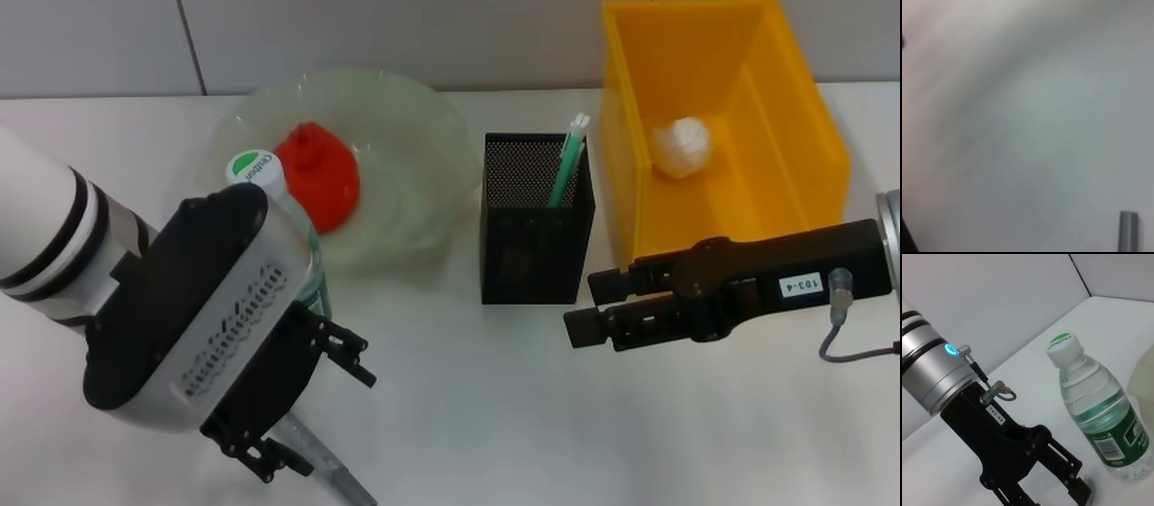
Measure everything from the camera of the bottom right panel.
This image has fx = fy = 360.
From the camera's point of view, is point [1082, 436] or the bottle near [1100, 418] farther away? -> Point [1082, 436].
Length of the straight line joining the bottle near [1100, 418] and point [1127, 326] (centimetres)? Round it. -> 37 cm.
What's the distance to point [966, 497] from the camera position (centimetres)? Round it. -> 54 cm.
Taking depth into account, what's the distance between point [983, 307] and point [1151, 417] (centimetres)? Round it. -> 54 cm.
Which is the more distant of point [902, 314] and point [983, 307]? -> Point [983, 307].
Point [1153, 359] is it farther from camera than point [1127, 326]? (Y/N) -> N.
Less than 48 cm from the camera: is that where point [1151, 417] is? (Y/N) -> Y.
